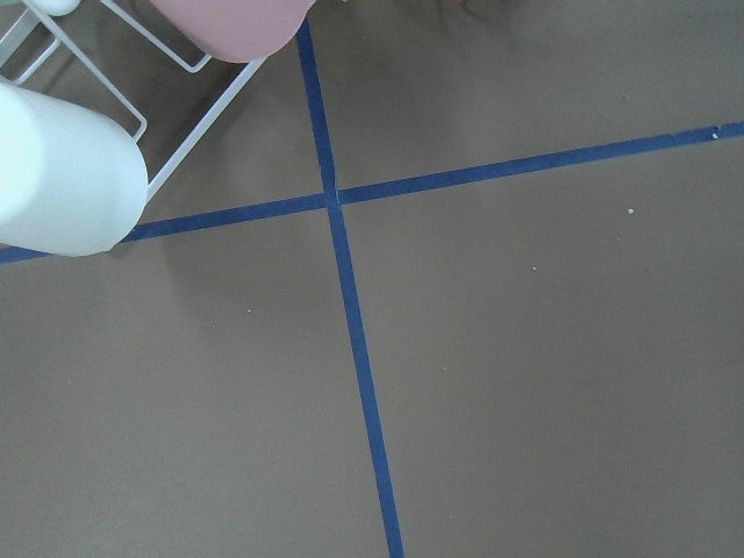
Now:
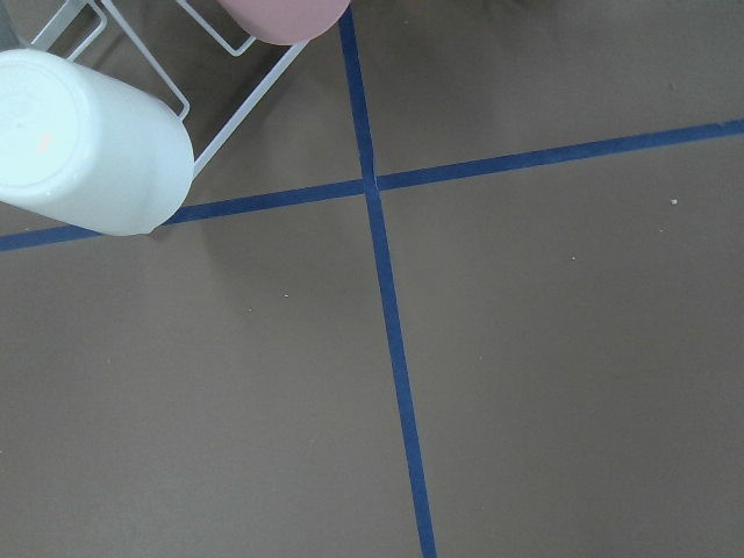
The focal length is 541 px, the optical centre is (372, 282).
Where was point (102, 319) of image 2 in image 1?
[62, 339]
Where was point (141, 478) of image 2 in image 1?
[105, 499]
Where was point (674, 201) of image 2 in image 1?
[631, 211]
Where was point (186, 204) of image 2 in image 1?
[145, 221]
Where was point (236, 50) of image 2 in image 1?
[193, 67]
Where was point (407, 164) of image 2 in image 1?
[368, 178]
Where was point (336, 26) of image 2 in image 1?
[293, 42]
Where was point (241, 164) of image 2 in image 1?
[201, 180]
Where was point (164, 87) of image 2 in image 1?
[119, 106]
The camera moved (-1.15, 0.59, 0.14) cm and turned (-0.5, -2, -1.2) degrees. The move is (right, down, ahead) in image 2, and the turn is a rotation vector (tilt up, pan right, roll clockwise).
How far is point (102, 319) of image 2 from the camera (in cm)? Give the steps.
Same point in image 1: (62, 339)
Lens distortion: small
Corrected for the turn = (62, 339) rotated by (0.5, 2, 1.2) degrees = (86, 327)
Parallax in x = 86 - 102 = -16 px
Pixels from centre = 86 - 372 = -286 px
Depth = (focal length * move right - pixels from centre * move ahead) / parallax = (541 * (-1.15) - (-286) * 0.14) / (-16) = (-622.15 - (-40.04)) / (-16) = -582.11 / (-16) = 36.4 cm
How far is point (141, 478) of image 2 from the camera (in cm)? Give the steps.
Same point in image 1: (105, 499)
Lens distortion: small
Corrected for the turn = (105, 499) rotated by (0.5, 2, 1.2) degrees = (125, 485)
Parallax in x = 125 - 141 = -16 px
Pixels from centre = 125 - 372 = -247 px
Depth = (focal length * move right - pixels from centre * move ahead) / parallax = (541 * (-1.15) - (-247) * 0.14) / (-16) = (-622.15 - (-34.58)) / (-16) = -587.57 / (-16) = 36.7 cm
